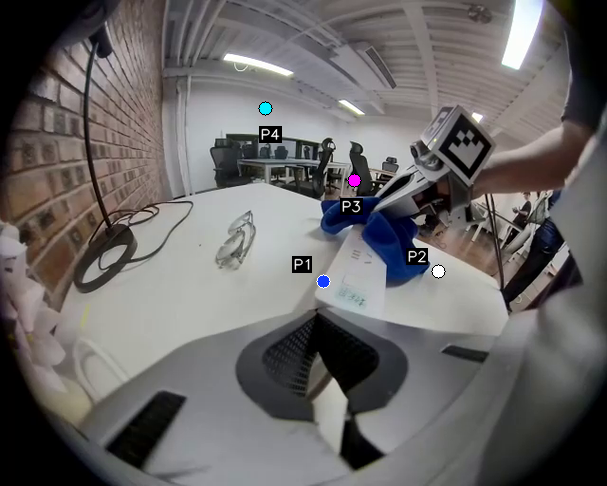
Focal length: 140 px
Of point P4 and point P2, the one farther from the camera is point P4.
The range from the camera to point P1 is 0.12 meters.
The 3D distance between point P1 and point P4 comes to 4.49 meters.
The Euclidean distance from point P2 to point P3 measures 4.21 meters.
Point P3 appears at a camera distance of 3.93 meters.
